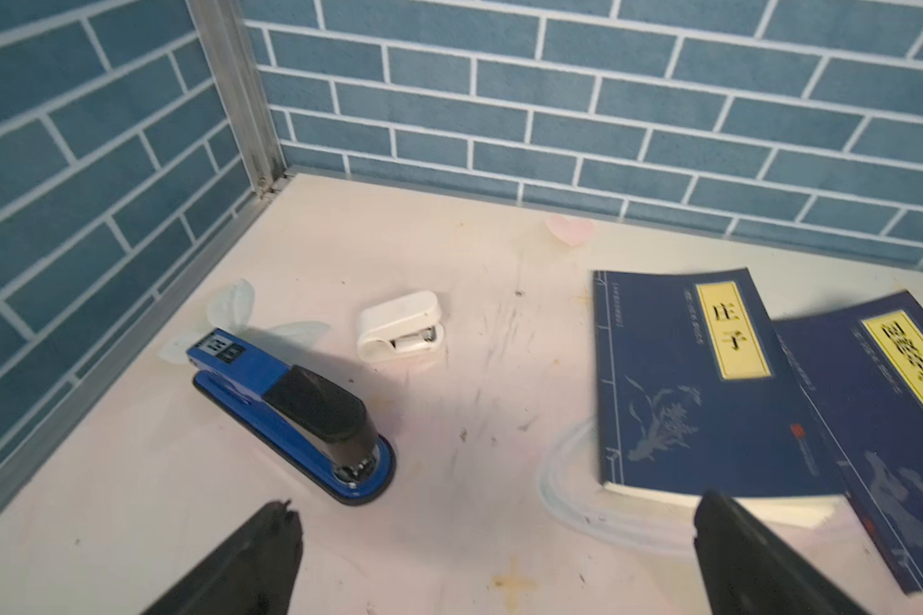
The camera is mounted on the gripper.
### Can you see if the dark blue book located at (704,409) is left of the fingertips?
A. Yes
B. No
B

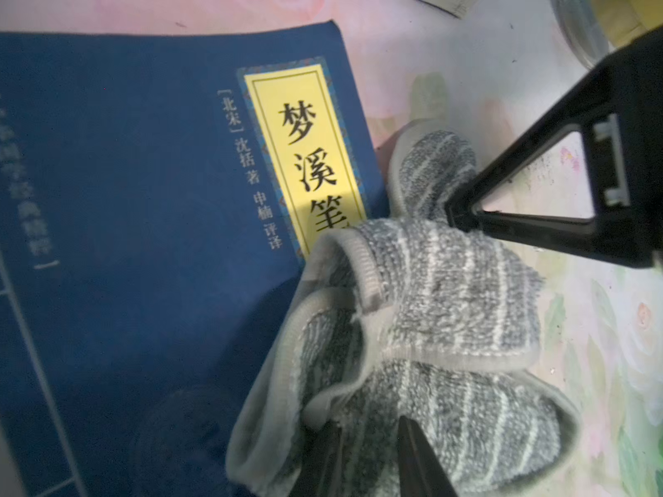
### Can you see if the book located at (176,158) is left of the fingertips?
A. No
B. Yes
B

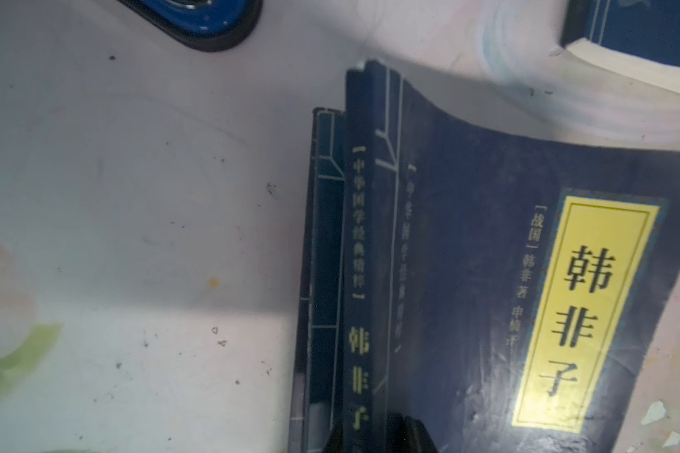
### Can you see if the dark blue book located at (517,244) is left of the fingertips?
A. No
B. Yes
A

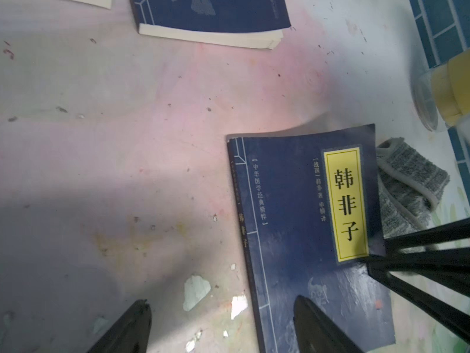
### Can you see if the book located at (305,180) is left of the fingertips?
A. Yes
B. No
B

